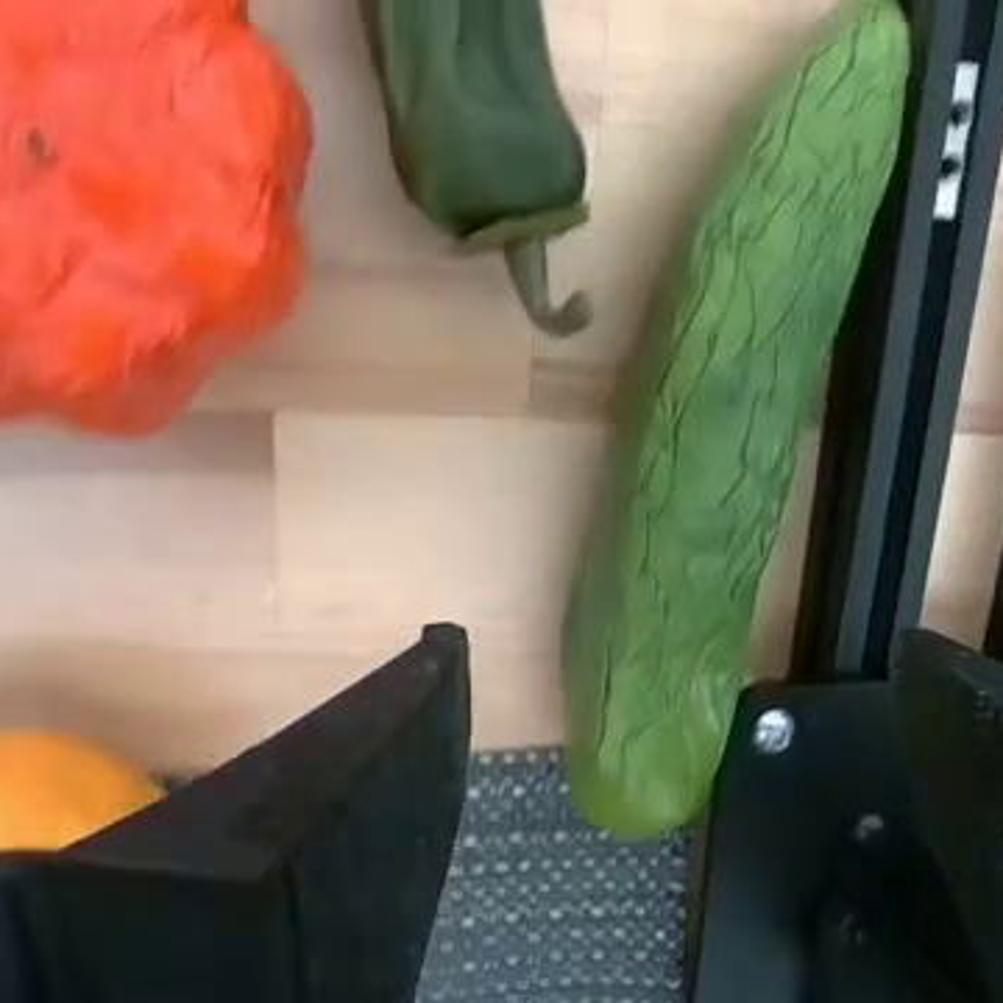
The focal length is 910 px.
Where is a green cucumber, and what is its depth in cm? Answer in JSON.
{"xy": [725, 461], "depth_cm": 17.1}
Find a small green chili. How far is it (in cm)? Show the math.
Pixel: (469, 121)
Edges: (401, 181), (584, 145)
Size in the image = sqrt((584 - 401)^2 + (181 - 145)^2) = 187 px
Physical size: about 3.0 cm
Distance from the camera = focal length * physical size / size in the image = 910 * 3.0 / 187 = 14.6 cm
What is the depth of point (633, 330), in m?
0.191
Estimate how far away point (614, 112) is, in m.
0.179
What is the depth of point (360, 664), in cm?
19.4
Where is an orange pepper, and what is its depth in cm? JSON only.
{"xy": [18, 201], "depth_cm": 10.9}
